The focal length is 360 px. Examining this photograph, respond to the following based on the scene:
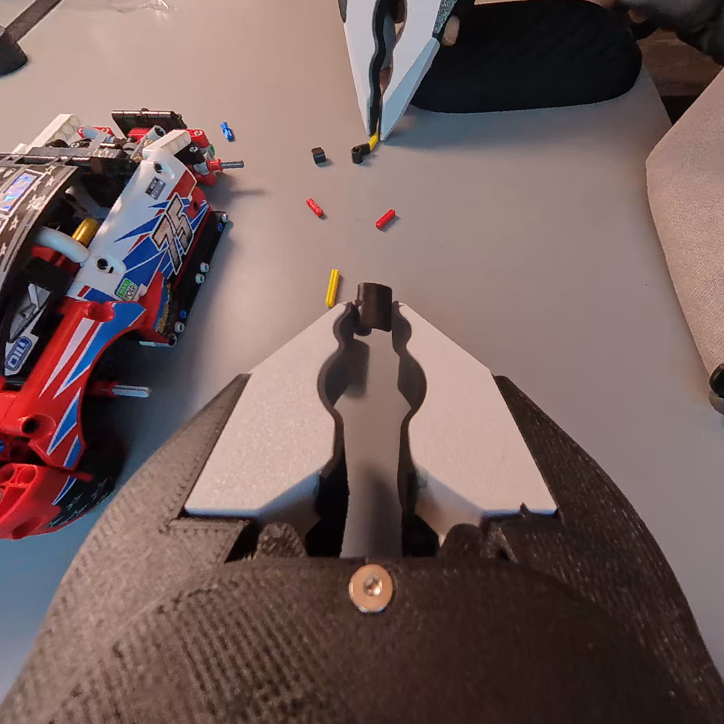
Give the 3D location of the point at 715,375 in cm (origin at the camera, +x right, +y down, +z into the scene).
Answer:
(15.1, 0.5, 14.9)

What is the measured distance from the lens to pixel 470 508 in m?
0.07

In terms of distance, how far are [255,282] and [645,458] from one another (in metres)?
0.21

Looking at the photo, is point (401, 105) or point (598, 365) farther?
point (401, 105)

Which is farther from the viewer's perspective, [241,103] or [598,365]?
[241,103]

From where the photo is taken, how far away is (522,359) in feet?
0.58

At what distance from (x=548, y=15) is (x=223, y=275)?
0.32m

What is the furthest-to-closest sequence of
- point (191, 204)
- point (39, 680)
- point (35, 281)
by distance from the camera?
point (191, 204) > point (35, 281) > point (39, 680)

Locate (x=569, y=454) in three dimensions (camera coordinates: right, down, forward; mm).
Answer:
(43, 19, 74)

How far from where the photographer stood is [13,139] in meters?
0.28

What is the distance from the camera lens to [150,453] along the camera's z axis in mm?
172

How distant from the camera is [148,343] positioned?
0.19 meters

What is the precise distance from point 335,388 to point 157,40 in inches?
17.15

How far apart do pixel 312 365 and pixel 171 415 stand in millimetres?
114

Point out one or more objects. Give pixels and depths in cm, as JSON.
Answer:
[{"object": "blue pin", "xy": [226, 130], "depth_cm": 26.3}, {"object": "small black connector", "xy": [374, 304], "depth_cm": 14.8}, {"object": "grey table", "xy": [526, 236], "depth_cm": 20.7}, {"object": "loose yellow axle", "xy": [332, 288], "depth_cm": 19.7}]

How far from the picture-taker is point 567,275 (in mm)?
194

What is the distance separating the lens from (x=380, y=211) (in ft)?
0.74

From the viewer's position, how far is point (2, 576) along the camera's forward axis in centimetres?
15.6
